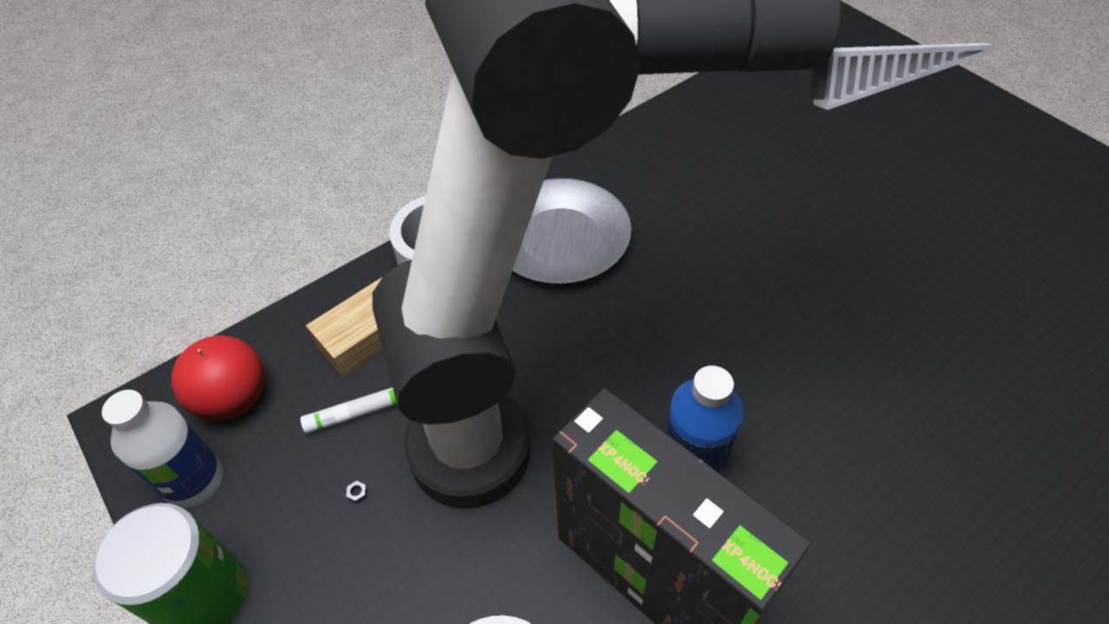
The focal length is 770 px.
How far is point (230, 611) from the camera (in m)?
0.617
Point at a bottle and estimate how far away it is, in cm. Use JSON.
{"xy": [162, 449], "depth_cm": 61.7}
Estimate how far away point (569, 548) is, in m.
0.654
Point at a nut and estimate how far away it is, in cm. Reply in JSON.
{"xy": [354, 487], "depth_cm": 68.9}
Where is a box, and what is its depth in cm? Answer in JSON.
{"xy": [665, 522], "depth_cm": 47.4}
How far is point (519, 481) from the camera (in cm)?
68.8
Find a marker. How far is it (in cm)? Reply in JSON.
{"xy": [348, 411], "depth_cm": 72.4}
